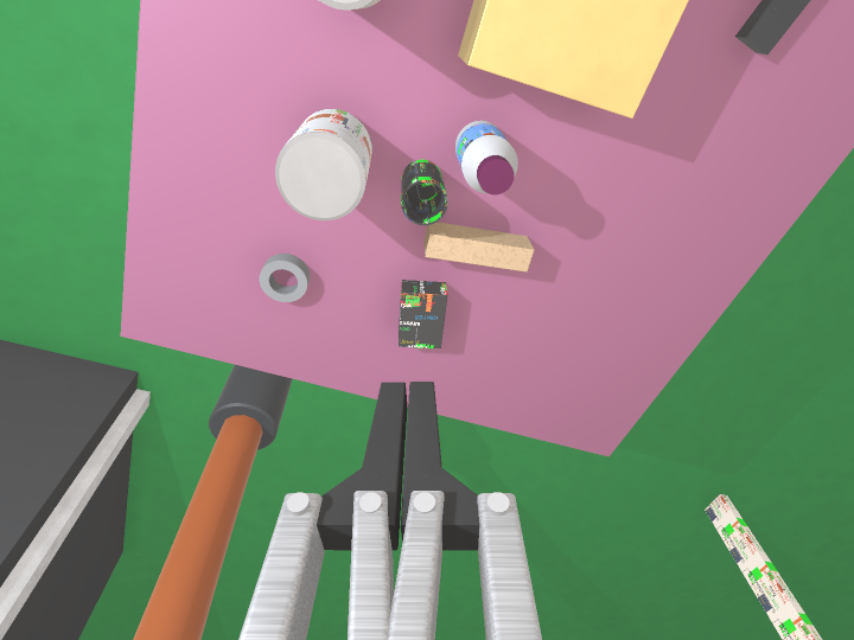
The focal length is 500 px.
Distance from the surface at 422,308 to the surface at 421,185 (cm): 14 cm
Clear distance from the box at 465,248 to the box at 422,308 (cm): 5 cm
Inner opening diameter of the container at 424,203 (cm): 4 cm
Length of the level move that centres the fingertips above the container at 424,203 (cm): 7 cm
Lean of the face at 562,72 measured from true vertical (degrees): 90 deg
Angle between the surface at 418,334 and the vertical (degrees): 90 deg
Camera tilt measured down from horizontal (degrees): 57 deg
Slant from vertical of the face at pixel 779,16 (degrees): 90 deg
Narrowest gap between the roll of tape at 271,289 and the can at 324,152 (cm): 9 cm
